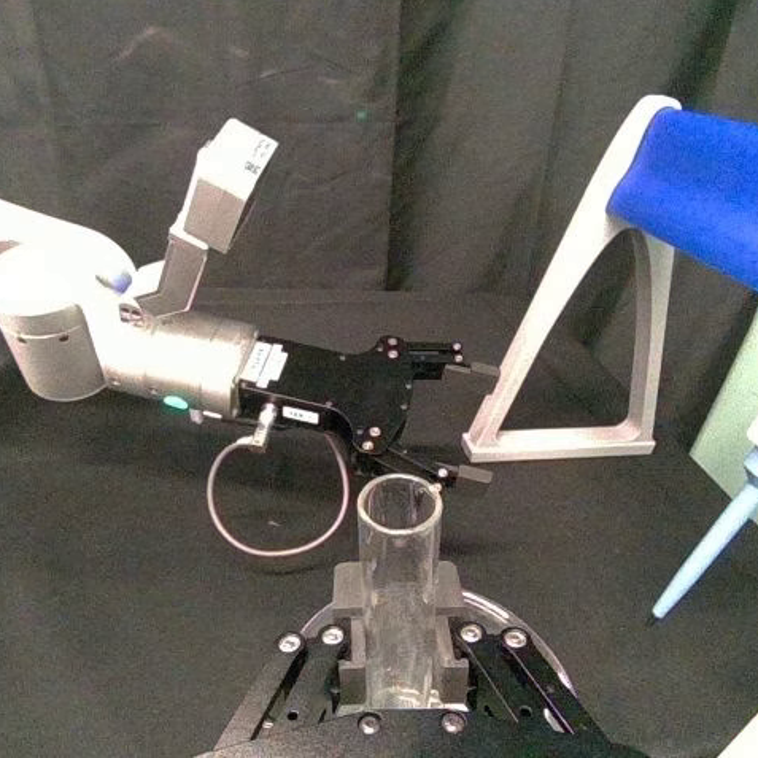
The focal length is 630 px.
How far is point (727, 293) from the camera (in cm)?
82.1
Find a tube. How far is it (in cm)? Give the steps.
Position in the image: (398, 504)
Edges: (364, 591), (434, 591)
Apparent size = 434 - 364 = 70 px
Actual size ~ 1.5 cm
Depth = focal length * actual size / apparent size = 630 * 1.5 / 70 = 13.5 cm
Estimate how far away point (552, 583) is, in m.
0.413
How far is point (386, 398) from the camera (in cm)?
36.2
